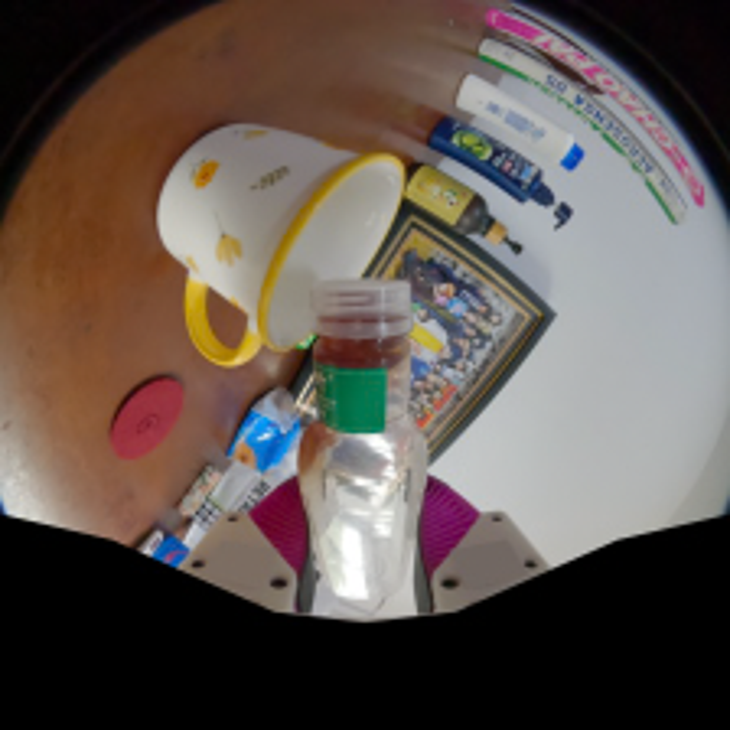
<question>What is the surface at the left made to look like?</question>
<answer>brown wood</answer>
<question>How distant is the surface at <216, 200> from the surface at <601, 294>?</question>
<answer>It's about 65.0 cm.</answer>
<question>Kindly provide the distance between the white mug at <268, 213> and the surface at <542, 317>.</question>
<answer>Roughly 50.4 cm.</answer>
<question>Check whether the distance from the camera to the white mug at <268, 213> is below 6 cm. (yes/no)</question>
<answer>no</answer>
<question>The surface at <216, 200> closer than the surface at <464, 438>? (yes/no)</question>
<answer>yes</answer>
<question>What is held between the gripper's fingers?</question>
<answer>a clear bottle with a green label</answer>
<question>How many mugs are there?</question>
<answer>one</answer>
